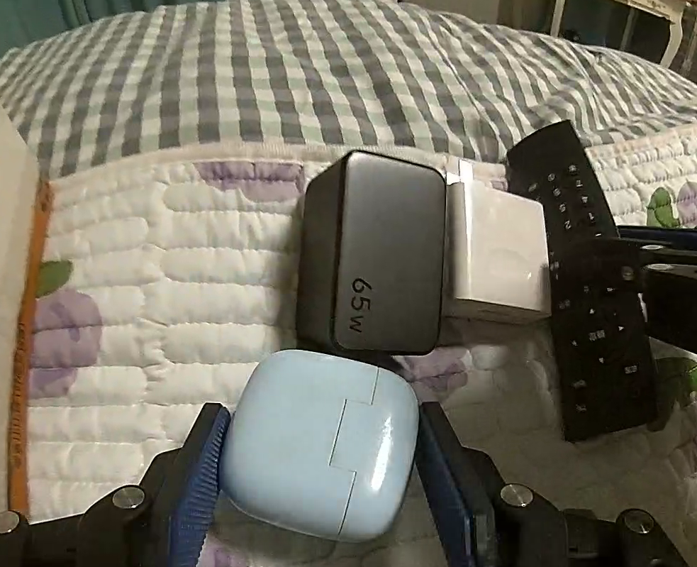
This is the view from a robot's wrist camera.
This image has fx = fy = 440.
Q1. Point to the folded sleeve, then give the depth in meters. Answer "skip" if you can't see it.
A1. skip

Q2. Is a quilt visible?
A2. Yes.

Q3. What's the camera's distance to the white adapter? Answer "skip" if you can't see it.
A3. 0.160 m.

